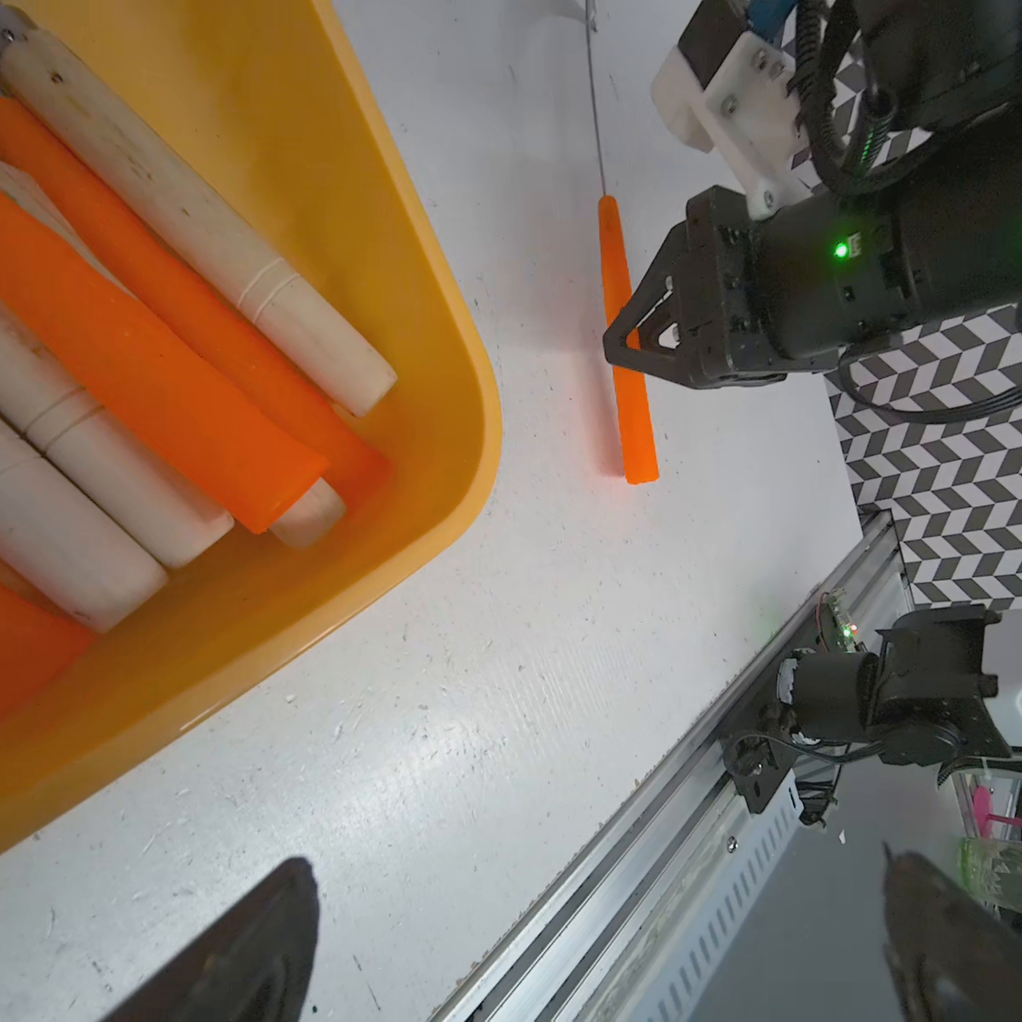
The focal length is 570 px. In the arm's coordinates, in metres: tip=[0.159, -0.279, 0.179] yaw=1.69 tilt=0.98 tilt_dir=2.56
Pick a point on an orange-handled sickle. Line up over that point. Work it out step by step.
Orange-handled sickle: pixel (15, 136)
Where the gripper would land: (254, 760)
Gap right in the picture ≈ -0.088 m
Gap up in the picture ≈ 0.168 m
Picture right, in the arm's axes = (cos(yaw), sin(yaw)) = (cos(1.69), sin(1.69)) = (-0.119, 0.993)
Picture up, in the arm's axes = (-sin(yaw), cos(yaw)) = (-0.993, -0.119)
Move = gap right × picture right + gap up × picture up = -0.088 × (-0.119, 0.993) + 0.168 × (-0.993, -0.119) = (-0.156, -0.107) m
Goal = tip + move = (0.159, -0.279) + (-0.156, -0.107) = (0.003, -0.386) m
Length of the move = √((-0.156)² + (-0.107)²) = 0.189 m
Lined up before the move (within 0.02 m)? 0.189 ≥ 0.02, so no
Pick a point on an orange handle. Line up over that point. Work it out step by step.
Orange handle: pixel (140, 370)
Where the gripper would land: (254, 760)
Gap right in the picture ≈ -0.054 m
Gap up in the picture ≈ 0.103 m
Picture right, in the arm's axes = (cos(yaw), sin(yaw)) = (cos(1.69), sin(1.69)) = (-0.119, 0.993)
Picture up, in the arm's axes = (-sin(yaw), cos(yaw)) = (-0.993, -0.119)
Move = gap right × picture right + gap up × picture up = -0.054 × (-0.119, 0.993) + 0.103 × (-0.993, -0.119) = (-0.096, -0.066) m
Goal = tip + move = (0.159, -0.279) + (-0.096, -0.066) = (0.063, -0.345) m
Length of the move = √((-0.096)² + (-0.066)²) = 0.116 m
Lined up before the move (within 0.02 m)? 0.116 ≥ 0.02, so no
